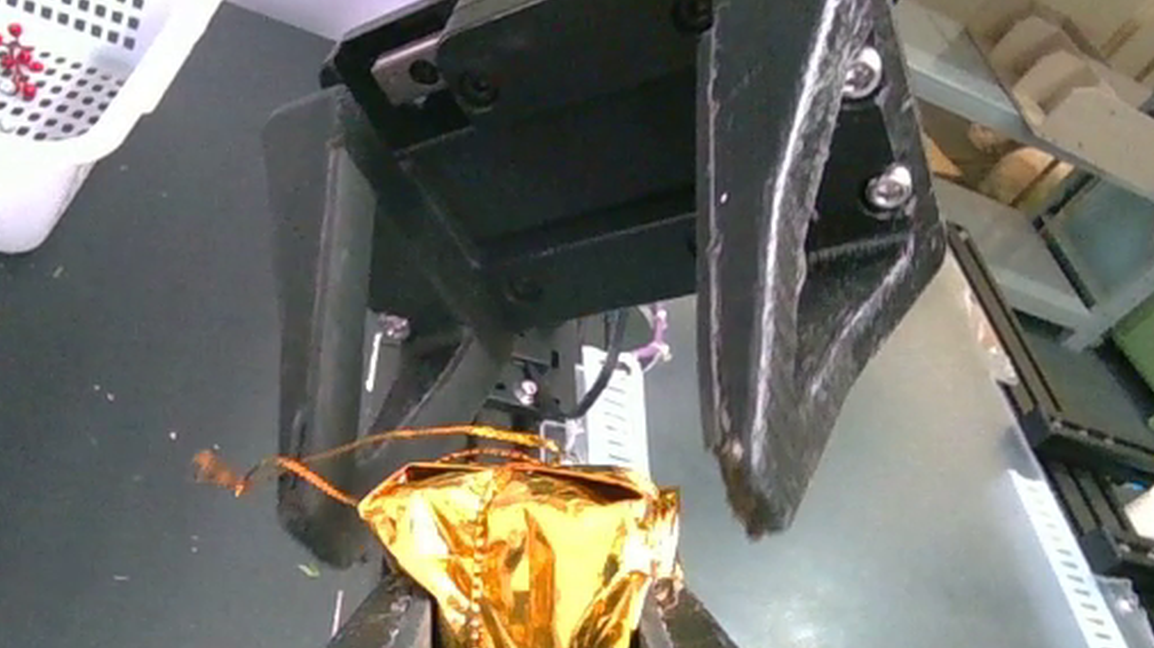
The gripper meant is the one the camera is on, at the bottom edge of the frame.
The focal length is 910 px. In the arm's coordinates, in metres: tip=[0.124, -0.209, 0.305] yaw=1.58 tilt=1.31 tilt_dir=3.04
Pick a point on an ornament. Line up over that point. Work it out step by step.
Ornament: pixel (530, 639)
Spot straight below the gripper: (538, 624)
Offset right in the image ≈ -0.003 m
Offset up in the image ≈ -0.005 m
Image right, in the arm's axes = (cos(yaw), sin(yaw)) = (cos(1.58), sin(1.58)) = (-0.009, 1.000)
Image up, in the arm's axes = (-sin(yaw), cos(yaw)) = (-1.000, -0.009)
Move = offset right × image right + offset up × image up = -0.003 × (-0.009, 1.000) + (-0.005) × (-1.000, -0.009) = (0.005, -0.003) m
Goal = tip + move = (0.124, -0.209) + (0.005, -0.003) = (0.129, -0.212) m
Length of the move = √(0.005² + (-0.003)²) = 0.006 m
Lined up before the move (within 0.02 m)? 0.006 < 0.02, so yes
